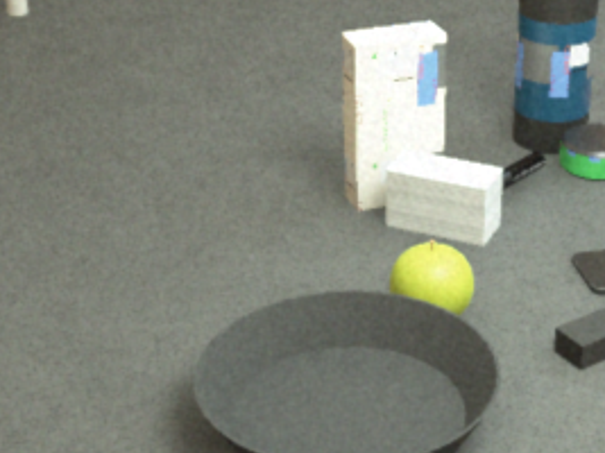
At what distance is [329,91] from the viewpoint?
1.62 m

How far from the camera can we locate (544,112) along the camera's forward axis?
1.43m

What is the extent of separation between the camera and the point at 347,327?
1113mm

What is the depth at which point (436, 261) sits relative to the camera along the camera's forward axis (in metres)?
1.11
